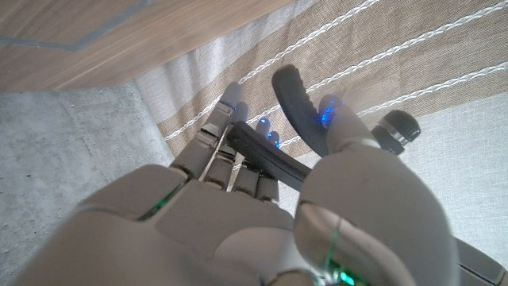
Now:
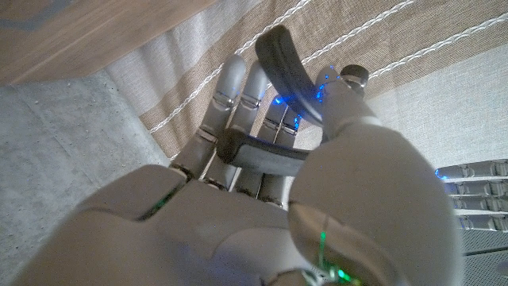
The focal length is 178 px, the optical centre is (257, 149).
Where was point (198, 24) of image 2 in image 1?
[217, 47]
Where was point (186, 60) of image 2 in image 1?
[203, 78]
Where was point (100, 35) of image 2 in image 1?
[130, 54]
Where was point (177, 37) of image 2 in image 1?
[197, 58]
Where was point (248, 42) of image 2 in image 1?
[260, 66]
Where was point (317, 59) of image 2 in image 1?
[325, 86]
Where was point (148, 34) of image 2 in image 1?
[171, 54]
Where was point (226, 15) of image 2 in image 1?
[243, 41]
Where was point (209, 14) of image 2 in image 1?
[228, 39]
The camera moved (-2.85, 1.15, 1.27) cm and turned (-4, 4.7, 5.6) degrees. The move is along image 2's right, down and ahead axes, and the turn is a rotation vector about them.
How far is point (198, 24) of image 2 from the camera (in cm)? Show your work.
In image 1: (217, 47)
Lens distortion: small, but non-square pixels can throw off triangulation
Depth: about 44.8 cm
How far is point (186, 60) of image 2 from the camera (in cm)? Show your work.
In image 1: (203, 78)
Lens distortion: small, but non-square pixels can throw off triangulation
Depth: about 48.4 cm
